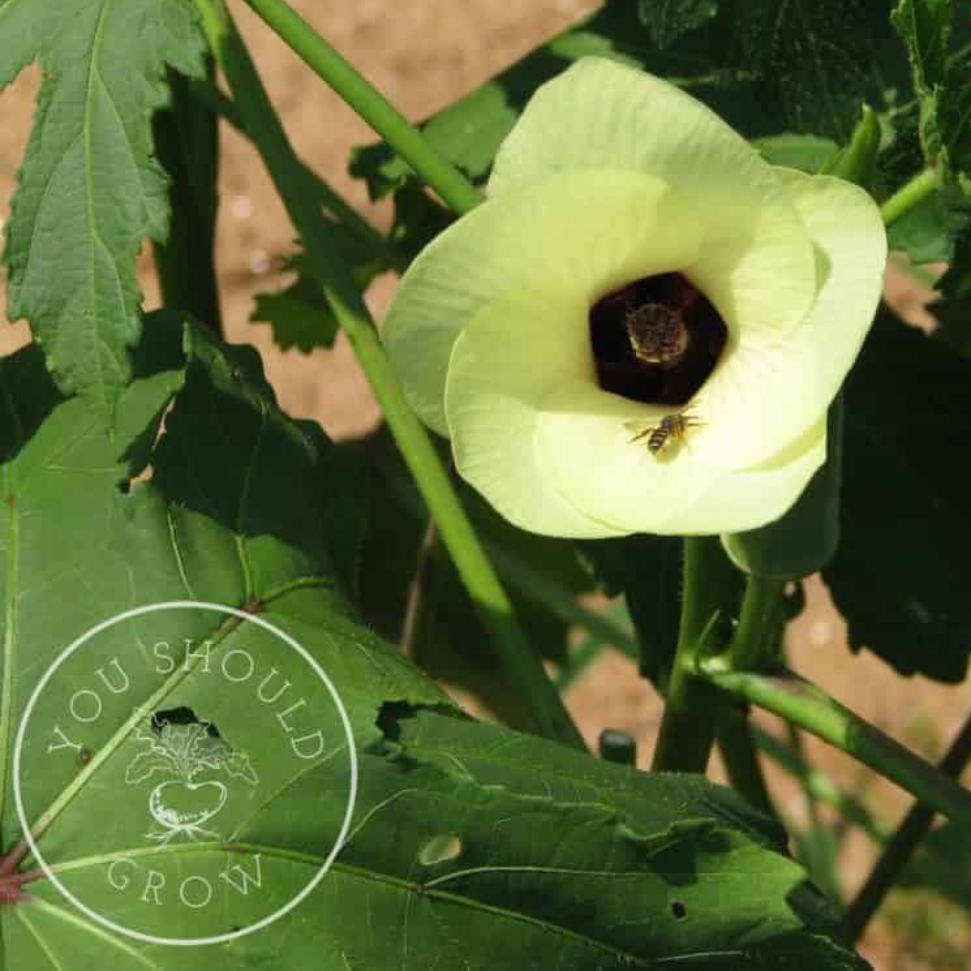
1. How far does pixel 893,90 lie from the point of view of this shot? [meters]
Estimated at 0.61 meters.
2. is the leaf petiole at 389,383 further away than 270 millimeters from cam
yes
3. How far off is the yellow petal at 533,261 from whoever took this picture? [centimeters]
Around 45 centimeters.
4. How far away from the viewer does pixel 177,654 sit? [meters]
Maybe 0.50 meters.
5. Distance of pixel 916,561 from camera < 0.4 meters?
no
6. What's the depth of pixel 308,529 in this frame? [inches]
Approximately 21 inches.
